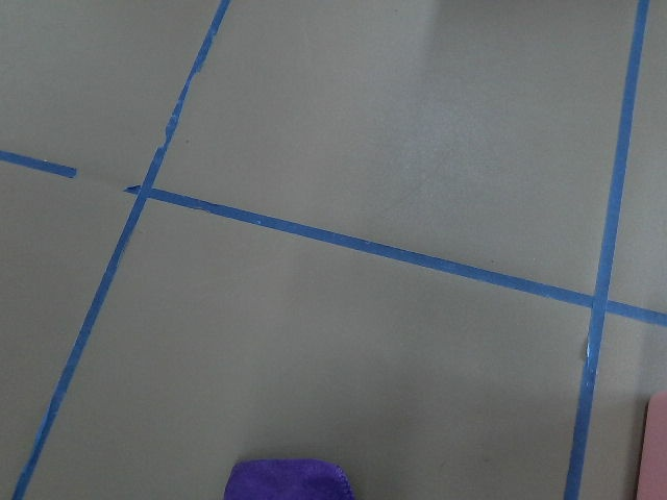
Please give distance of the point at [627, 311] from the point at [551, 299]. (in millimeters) ~58 millimeters.
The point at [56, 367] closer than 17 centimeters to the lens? No.
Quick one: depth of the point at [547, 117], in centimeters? ~43.1 centimeters.
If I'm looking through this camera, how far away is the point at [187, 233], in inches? ~16.8 inches.
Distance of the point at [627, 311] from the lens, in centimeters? ~37.9 centimeters.
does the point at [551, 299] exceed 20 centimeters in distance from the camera Yes.
